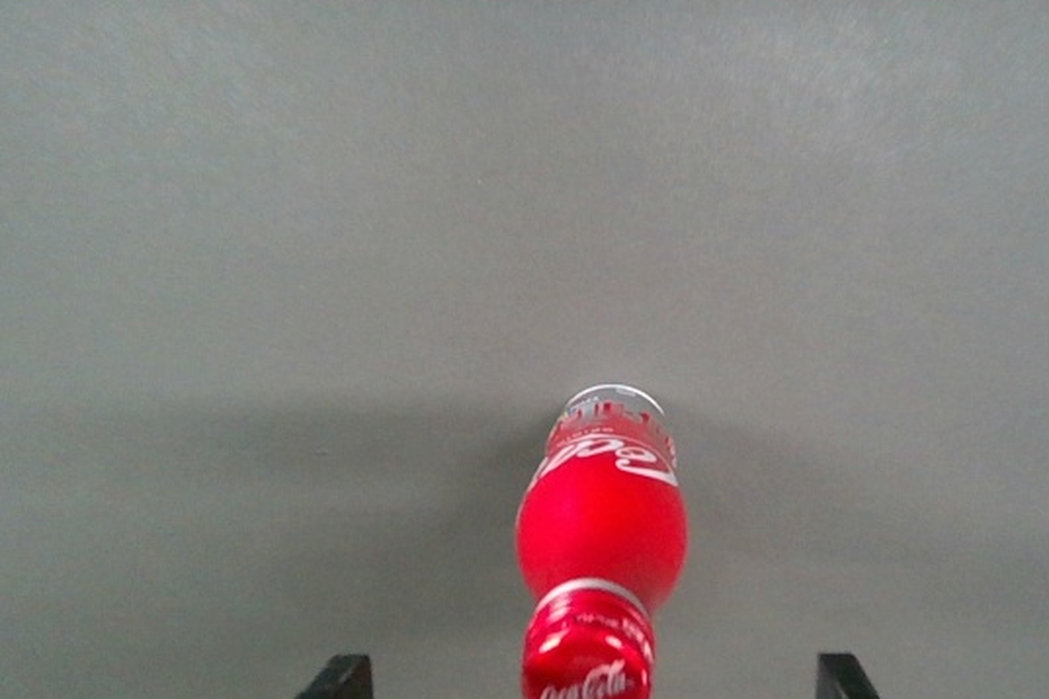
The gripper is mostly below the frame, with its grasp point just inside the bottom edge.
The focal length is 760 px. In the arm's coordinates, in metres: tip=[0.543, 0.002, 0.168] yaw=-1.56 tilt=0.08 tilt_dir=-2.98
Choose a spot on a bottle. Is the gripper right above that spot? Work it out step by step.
Bottle: at (600, 516)
Going straight down, the gripper lands at: (586, 667)
Error right in the image ≈ 0.002 m
Error up in the image ≈ 0.023 m
Image right, in the arm's axes = (cos(yaw), sin(yaw)) = (cos(-1.56), sin(-1.56)) = (0.011, -1.000)
Image up, in the arm's axes = (-sin(yaw), cos(yaw)) = (1.000, 0.011)
Move = error right × image right + error up × image up = 0.002 × (0.011, -1.000) + 0.023 × (1.000, 0.011) = (0.023, -0.002) m
New position = tip + move = (0.543, 0.002) + (0.023, -0.002) = (0.566, 0.000) m
Distance to move = √(0.023² + (-0.002)²) = 0.023 m
Lined up (within 0.02 m)? 0.023 ≥ 0.02, so no
